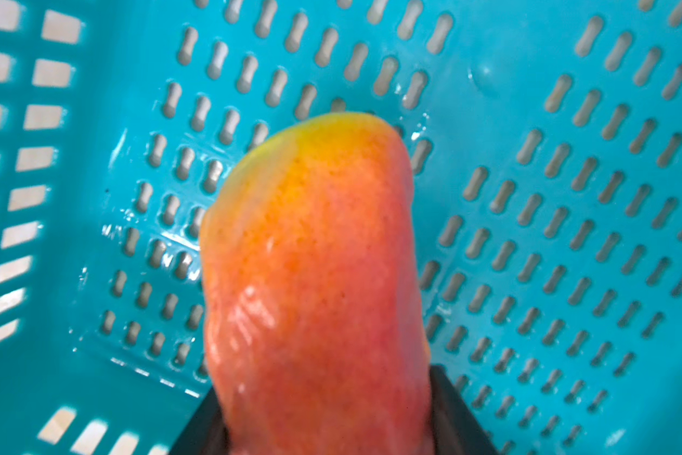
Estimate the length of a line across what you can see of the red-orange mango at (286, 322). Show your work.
Actual size ~ 4.4 cm
Edges: (205, 327), (421, 316)
Size in the image = sqrt((421 - 205)**2 + (327 - 316)**2) = 216 px
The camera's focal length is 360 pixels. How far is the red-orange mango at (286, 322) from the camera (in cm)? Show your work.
Depth = focal length * actual size / size in the image = 360 * 4.4 / 216 = 7.3 cm
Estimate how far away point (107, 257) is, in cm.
11.8
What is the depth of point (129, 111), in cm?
10.5
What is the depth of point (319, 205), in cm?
7.0
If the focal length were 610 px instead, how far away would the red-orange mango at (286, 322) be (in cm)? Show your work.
Depth = focal length * actual size / size in the image = 610 * 4.4 / 216 = 12.4 cm
